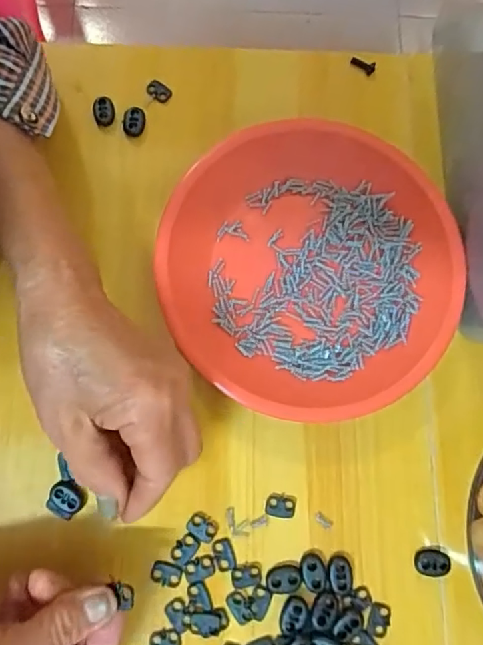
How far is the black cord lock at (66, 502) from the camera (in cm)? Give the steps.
Edges: (51, 512), (79, 485)
Real size ≈ 2.4 cm
Size in the image = √((79 - 51)² + (512 - 485)²) = 39 px
Focal length ≈ 530 px
Distance = focal length × real size / size in the image = 530 × 2.4 / 39 = 32.6 cm
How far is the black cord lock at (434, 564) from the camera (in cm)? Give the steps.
Edges: (413, 562), (451, 562)
Real size ≈ 2.3 cm
Size in the image = 451 - 413 = 38 px
Distance = focal length × real size / size in the image = 530 × 2.3 / 38 = 32.1 cm
